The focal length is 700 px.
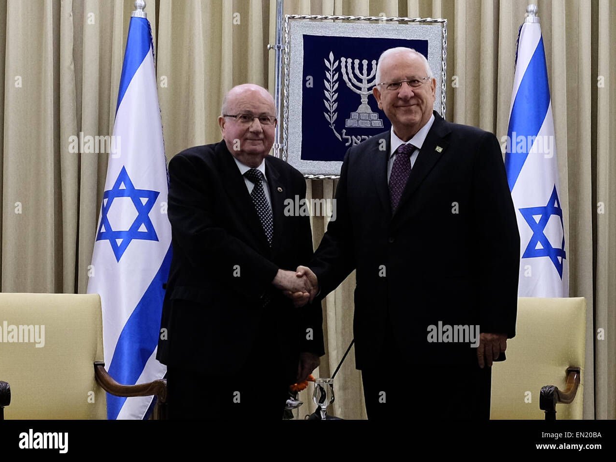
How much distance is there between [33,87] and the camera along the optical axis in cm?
432

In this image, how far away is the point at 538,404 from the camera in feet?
12.1

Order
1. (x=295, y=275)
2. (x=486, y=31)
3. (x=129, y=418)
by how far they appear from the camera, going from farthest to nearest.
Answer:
(x=486, y=31) > (x=129, y=418) > (x=295, y=275)

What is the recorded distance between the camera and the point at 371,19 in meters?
4.46

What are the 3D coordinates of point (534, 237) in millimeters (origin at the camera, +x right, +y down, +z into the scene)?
(1364, 36, 4203)

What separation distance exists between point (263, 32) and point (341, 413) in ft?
8.23

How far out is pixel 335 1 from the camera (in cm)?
455

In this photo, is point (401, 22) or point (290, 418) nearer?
point (290, 418)

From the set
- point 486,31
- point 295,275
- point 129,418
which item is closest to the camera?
point 295,275

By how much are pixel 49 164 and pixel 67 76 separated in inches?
22.0

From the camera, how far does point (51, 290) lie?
4.24 metres

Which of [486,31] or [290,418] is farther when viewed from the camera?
[486,31]

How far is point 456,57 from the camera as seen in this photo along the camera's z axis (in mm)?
4587

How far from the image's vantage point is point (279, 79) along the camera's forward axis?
431 cm

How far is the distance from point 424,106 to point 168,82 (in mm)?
2284

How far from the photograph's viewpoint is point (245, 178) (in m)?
2.78

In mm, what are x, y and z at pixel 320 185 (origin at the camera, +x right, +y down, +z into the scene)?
(81, -292, 4496)

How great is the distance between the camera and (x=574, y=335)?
3.71 metres

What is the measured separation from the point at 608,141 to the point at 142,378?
3.32m

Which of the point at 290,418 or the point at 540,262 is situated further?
the point at 540,262

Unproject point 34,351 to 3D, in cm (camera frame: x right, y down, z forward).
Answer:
(-132, 58, 339)

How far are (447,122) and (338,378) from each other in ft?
7.40

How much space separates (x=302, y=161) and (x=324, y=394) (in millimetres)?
1739
